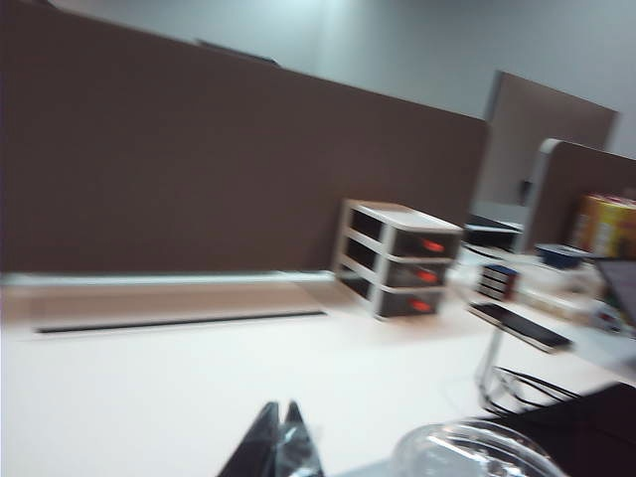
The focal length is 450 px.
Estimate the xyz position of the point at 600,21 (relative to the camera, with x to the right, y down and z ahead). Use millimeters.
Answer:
(1162, -925, 1910)

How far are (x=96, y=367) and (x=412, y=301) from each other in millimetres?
451

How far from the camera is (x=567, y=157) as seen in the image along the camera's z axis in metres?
1.066

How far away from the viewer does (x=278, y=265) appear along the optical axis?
0.763m

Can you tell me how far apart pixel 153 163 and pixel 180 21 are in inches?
104.19

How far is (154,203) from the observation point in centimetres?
62.8

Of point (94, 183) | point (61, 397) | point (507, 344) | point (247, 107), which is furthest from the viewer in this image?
point (507, 344)

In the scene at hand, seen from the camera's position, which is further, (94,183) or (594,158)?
(594,158)

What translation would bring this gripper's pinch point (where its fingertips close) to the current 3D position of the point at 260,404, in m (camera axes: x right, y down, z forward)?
(-0.055, 0.124, 0.347)

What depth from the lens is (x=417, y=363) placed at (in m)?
0.588

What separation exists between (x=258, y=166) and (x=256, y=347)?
0.277 m

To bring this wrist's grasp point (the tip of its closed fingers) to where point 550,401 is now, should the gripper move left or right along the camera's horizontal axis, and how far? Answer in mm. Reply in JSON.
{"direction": "right", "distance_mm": 280}

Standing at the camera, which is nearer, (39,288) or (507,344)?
(39,288)

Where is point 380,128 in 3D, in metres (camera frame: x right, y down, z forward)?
(0.092, -0.190, 0.770)

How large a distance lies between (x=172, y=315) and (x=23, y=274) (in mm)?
196

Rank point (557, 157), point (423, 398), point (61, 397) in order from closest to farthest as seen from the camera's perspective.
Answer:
point (61, 397)
point (423, 398)
point (557, 157)

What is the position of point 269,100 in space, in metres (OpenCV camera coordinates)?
(-0.083, -0.203, 0.659)

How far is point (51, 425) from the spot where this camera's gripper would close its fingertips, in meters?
0.361

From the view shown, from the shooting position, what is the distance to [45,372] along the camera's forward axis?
16.92 inches

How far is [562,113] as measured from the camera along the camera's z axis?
1.495 metres

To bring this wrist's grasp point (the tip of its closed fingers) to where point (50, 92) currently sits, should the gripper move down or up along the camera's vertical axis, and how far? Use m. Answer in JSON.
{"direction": "up", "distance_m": 0.209}

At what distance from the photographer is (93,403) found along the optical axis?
0.400 meters

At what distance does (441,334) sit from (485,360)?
0.079 m

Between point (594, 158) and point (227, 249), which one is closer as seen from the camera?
point (227, 249)

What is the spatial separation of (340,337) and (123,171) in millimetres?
363

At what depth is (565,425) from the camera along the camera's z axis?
49.5 cm

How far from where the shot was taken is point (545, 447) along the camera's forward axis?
0.448 m
